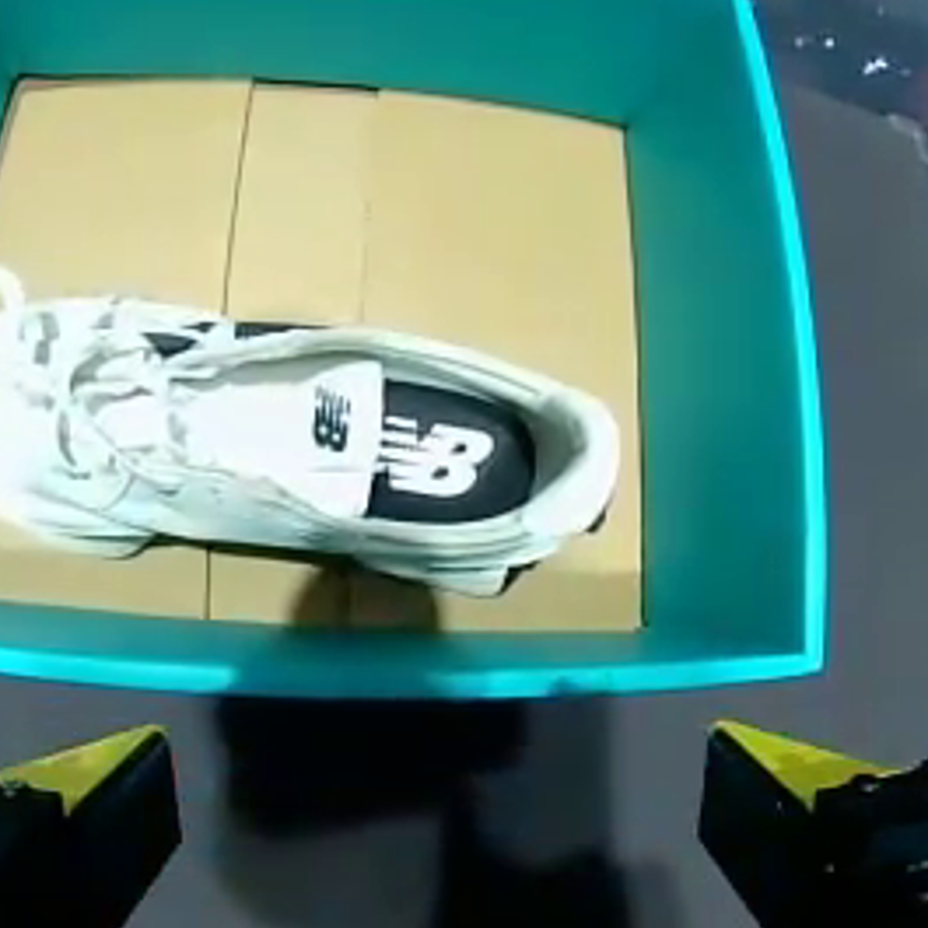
Please work out how wide the tongue is. Answer: 4.2 cm
Next: overall length of the tongue. Answer: 6.7 cm
Say how far the tongue at <302, 428> is from the shoe at <99, 421>. Answer: 7.3 cm
